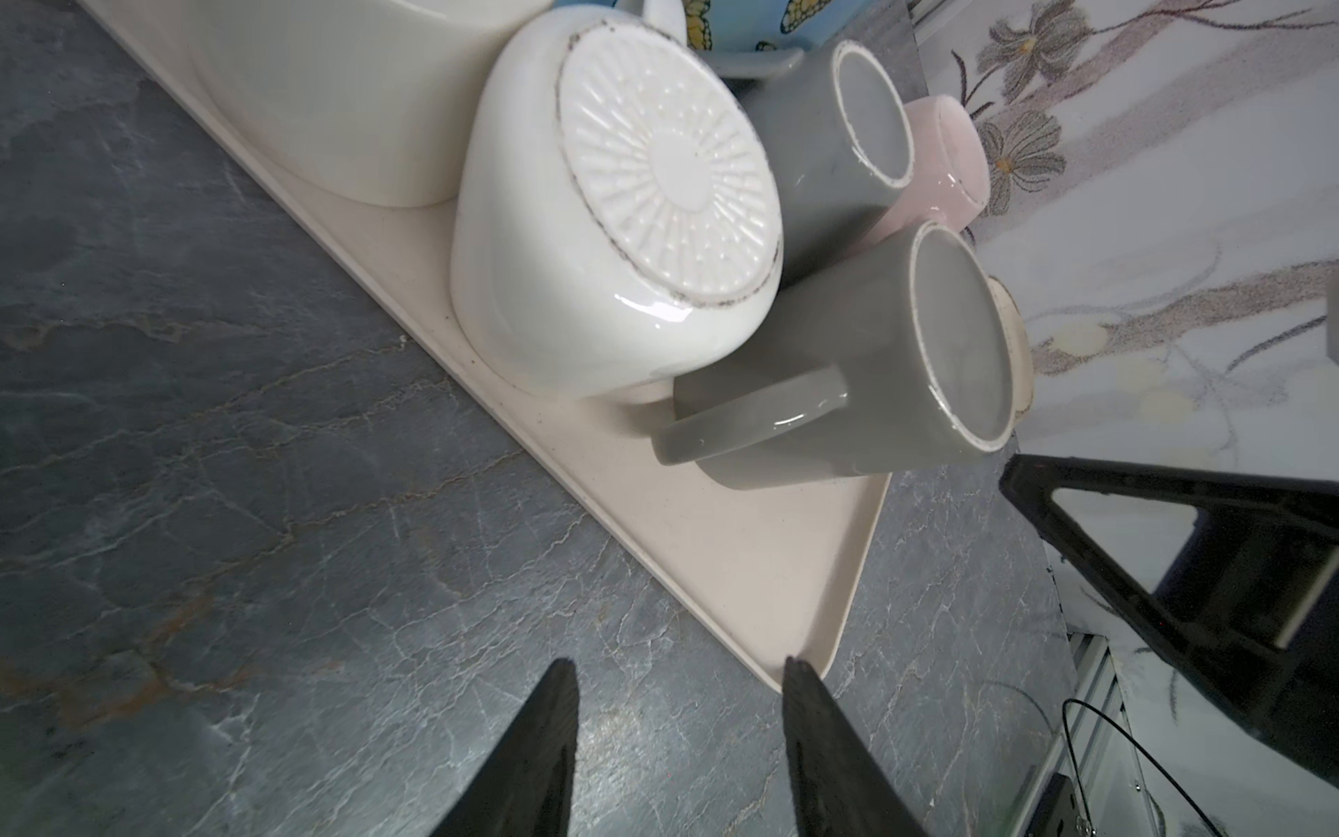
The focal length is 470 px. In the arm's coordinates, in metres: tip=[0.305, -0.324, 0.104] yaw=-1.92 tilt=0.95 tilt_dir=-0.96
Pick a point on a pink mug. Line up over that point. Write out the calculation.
Pink mug: pixel (946, 196)
Spot straight below the gripper: (521, 625)
Error right in the image ≈ 0.135 m
Error up in the image ≈ 0.162 m
Image right, in the arm's axes = (cos(yaw), sin(yaw)) = (cos(-1.92), sin(-1.92)) = (-0.342, -0.940)
Image up, in the arm's axes = (-sin(yaw), cos(yaw)) = (0.940, -0.342)
Move = error right * image right + error up * image up = 0.135 * (-0.342, -0.940) + 0.162 * (0.940, -0.342) = (0.106, -0.182) m
New position = tip + move = (0.305, -0.324) + (0.106, -0.182) = (0.411, -0.506) m
Distance to move = sqrt(0.106^2 + (-0.182)^2) = 0.211 m
Lined up before moving (within 0.02 m)? 0.211 >= 0.02, so no
